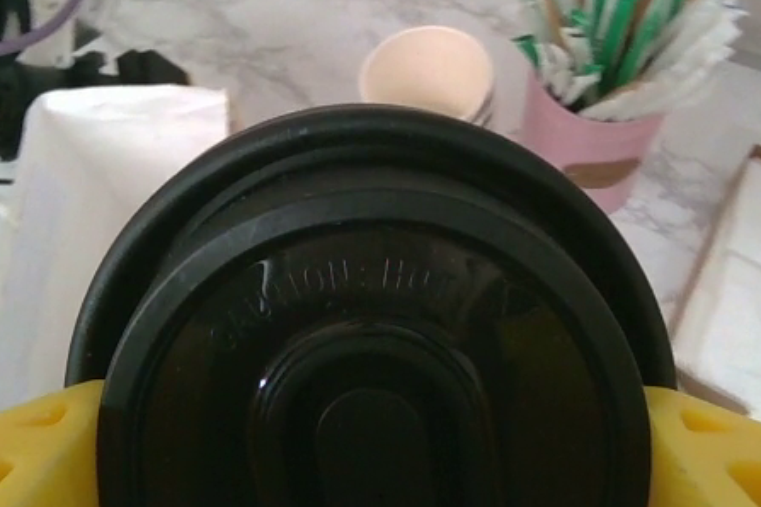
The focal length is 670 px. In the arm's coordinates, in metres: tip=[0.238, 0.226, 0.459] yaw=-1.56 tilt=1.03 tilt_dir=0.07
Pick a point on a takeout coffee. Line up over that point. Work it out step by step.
Takeout coffee: pixel (368, 317)
Spot straight below the gripper: (370, 421)
Offset right in the picture ≈ 0.002 m
Offset up in the picture ≈ 0.007 m
Picture right, in the arm's axes = (cos(yaw), sin(yaw)) = (cos(-1.56), sin(-1.56)) = (0.011, -1.000)
Picture up, in the arm's axes = (-sin(yaw), cos(yaw)) = (1.000, 0.011)
Move = offset right × picture right + offset up × picture up = 0.002 × (0.011, -1.000) + 0.007 × (1.000, 0.011) = (0.007, -0.002) m
New position = tip + move = (0.238, 0.226) + (0.007, -0.002) = (0.245, 0.224) m
Distance to move = √(0.007² + (-0.002)²) = 0.007 m
Lined up before moving (within 0.02 m)? 0.007 < 0.02, so yes
